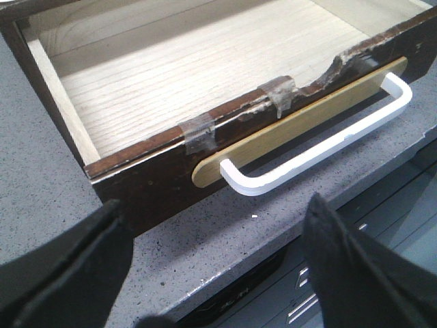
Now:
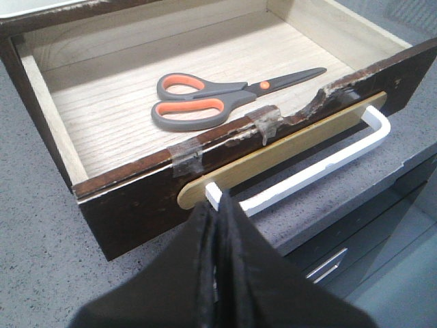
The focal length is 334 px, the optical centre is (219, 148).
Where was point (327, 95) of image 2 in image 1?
[344, 62]
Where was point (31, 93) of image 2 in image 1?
[40, 78]
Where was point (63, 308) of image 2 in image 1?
hidden
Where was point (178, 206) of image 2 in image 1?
[193, 184]
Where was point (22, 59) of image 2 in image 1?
[29, 43]
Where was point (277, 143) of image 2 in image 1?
[292, 115]
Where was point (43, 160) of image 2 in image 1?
[58, 147]
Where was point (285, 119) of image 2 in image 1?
[300, 90]
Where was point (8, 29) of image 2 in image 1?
[12, 13]
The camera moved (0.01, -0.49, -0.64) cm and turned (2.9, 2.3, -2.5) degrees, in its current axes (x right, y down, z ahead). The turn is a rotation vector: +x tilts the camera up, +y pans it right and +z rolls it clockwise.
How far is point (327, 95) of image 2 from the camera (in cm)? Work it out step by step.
Same point in image 1: (344, 62)
Lens distortion: small
With the camera's turn undone = (344, 62) rotated by (-2.9, -2.3, 2.5) degrees = (331, 86)
Shift in y = 86 - 95 = -9 px, too small to triangulate
Depth by eye: about 23.6 cm
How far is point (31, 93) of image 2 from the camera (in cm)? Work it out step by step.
Same point in image 1: (40, 78)
Lens distortion: small
With the camera's turn undone = (40, 78) rotated by (-2.9, -2.3, 2.5) degrees = (27, 86)
Shift in y = 86 - 93 = -7 px, too small to triangulate
Depth by eye: about 29.7 cm
